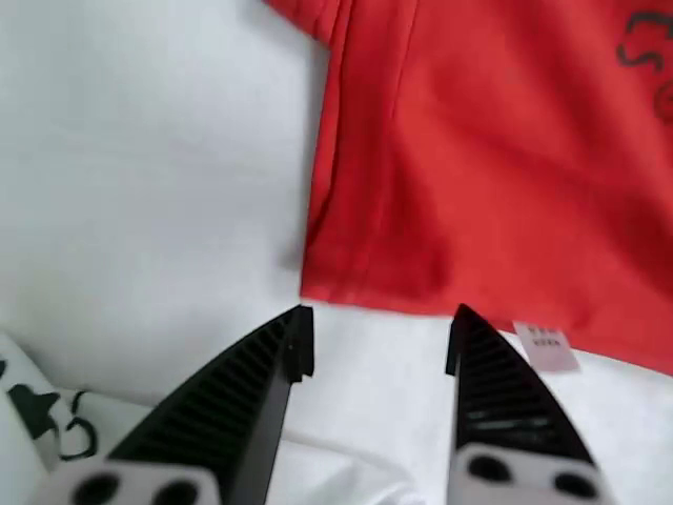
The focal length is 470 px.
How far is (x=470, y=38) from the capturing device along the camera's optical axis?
14.1 centimetres

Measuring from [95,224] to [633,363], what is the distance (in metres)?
0.19

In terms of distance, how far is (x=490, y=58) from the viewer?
141mm

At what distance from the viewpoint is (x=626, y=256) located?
148mm

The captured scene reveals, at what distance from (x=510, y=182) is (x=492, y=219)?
12 mm

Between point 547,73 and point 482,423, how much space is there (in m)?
0.11

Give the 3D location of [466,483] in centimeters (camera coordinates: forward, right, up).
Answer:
(7.3, 2.0, -3.5)

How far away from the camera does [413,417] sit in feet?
0.55

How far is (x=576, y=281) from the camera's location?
0.15 metres

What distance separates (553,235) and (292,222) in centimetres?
8.3

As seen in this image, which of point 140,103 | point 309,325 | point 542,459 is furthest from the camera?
point 140,103

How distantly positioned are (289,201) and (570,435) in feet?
0.35

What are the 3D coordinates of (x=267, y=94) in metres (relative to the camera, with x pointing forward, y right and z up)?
(0.152, -0.022, 0.051)

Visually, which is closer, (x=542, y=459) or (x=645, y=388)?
(x=542, y=459)

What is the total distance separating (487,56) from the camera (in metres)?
0.14

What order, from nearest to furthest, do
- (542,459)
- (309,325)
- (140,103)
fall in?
(542,459) → (309,325) → (140,103)

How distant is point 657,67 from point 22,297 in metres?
0.23

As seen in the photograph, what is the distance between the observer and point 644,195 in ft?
0.47

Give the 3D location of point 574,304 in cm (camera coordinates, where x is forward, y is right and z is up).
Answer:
(15.3, 7.6, -1.7)

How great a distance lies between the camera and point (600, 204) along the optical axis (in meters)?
0.15

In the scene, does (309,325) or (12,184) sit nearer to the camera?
(309,325)

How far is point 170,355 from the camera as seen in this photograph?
17.5 cm

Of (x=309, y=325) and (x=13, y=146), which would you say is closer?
(x=309, y=325)
